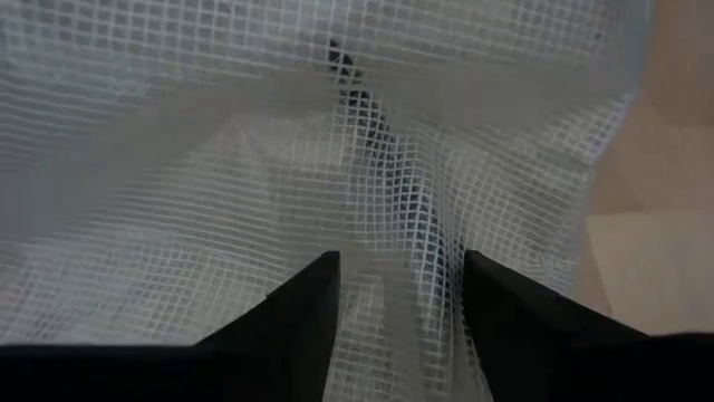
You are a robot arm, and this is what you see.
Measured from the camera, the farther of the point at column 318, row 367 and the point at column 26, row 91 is the point at column 26, row 91.
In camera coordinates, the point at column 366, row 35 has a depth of 116 mm.
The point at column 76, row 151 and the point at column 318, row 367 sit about 114 mm from each other.
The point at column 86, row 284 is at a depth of 126 mm.
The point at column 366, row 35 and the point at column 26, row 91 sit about 108 mm from each other.
